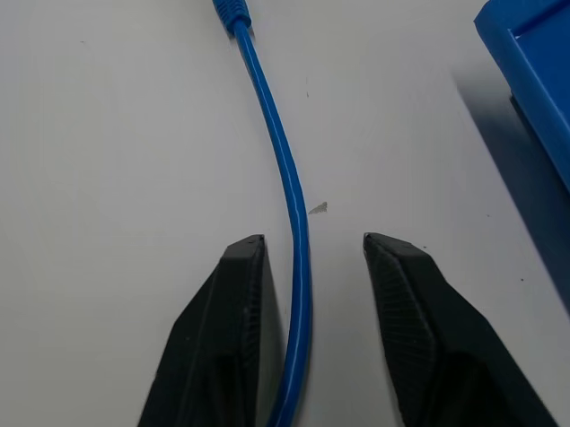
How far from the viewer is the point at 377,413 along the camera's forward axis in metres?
0.09

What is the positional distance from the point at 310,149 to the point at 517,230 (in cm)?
7.2

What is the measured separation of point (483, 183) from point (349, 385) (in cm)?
8.2

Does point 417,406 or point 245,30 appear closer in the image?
point 417,406

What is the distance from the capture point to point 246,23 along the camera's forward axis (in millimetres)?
139

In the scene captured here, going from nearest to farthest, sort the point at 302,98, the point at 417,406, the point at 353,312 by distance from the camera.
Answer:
1. the point at 417,406
2. the point at 353,312
3. the point at 302,98

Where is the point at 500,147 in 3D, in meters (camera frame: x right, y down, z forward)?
(0.078, -0.024, 0.128)

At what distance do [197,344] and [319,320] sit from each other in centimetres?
4.0

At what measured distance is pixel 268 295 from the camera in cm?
9.7

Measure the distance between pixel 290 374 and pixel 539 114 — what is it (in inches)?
3.84

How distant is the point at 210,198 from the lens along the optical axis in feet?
0.37

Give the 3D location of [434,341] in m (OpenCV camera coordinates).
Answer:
(0.026, 0.022, 0.061)

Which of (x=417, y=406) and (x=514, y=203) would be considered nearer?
(x=417, y=406)

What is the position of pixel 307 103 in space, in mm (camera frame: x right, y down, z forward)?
(8, -40, 128)

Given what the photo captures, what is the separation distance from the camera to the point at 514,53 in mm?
103

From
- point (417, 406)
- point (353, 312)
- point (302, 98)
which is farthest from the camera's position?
point (302, 98)

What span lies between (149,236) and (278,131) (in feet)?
0.17

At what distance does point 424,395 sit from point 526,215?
3.24 inches

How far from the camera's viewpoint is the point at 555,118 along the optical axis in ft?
0.31

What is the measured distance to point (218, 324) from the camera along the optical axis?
0.212 ft

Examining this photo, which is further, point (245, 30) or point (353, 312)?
point (245, 30)

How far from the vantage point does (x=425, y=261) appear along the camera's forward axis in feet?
0.25

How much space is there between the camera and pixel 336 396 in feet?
0.28
